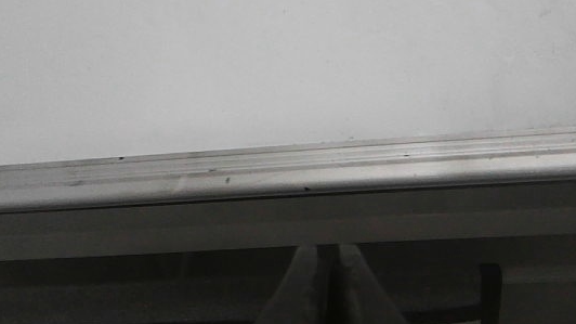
What's the remaining forward stroke to the rail at <326, 171>?
approx. 4.0 inches

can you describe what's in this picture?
a pale, smooth surface fills the top, with a shiny metallic strip running across below it that has a few dark specks. under that it gets dark and shadowy, and the gripper's fingers poke in at the bottom. the whole image looks pretty much black and white.

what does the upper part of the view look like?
a plain, pale grey flat surface

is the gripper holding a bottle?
no, there's no bottle in view

